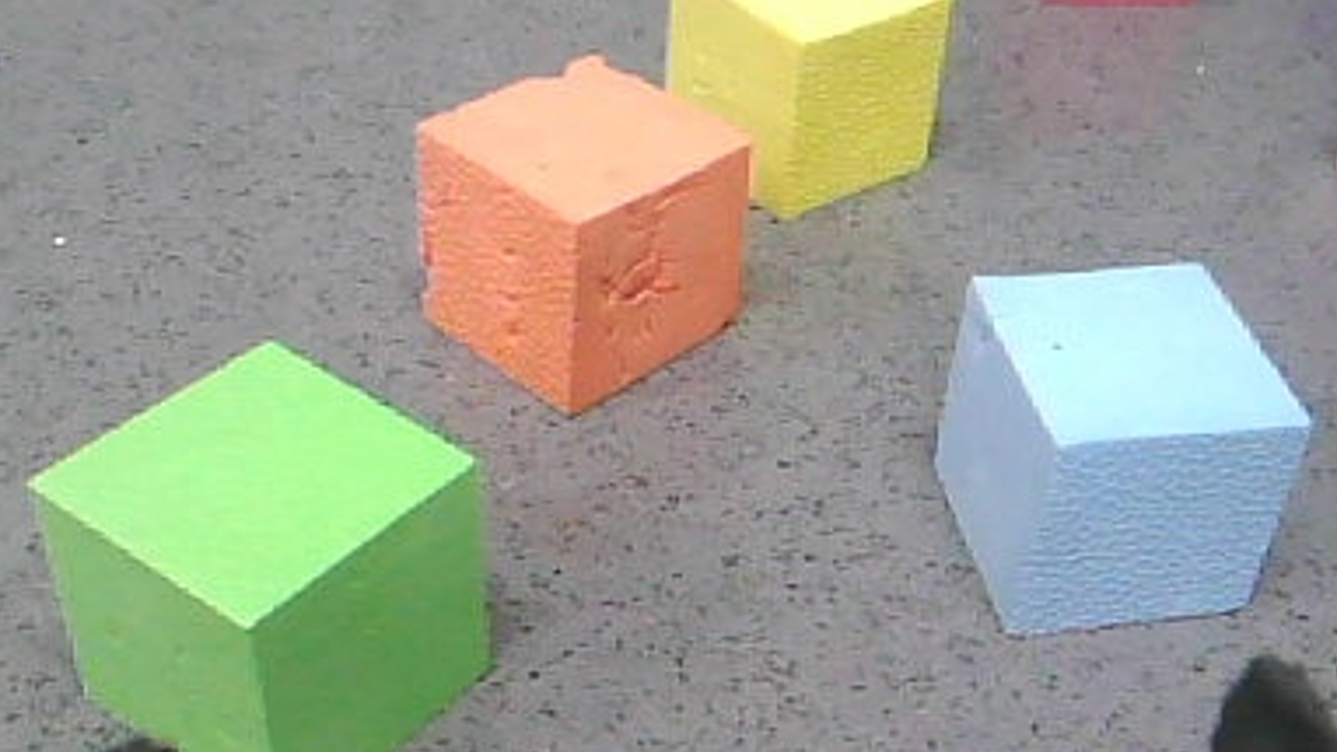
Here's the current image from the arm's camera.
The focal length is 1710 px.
**Determine the physical width of the green cube.**
Maybe 0.089 metres.

**Say the depth of the green cube.**
Its depth is about 0.318 metres.

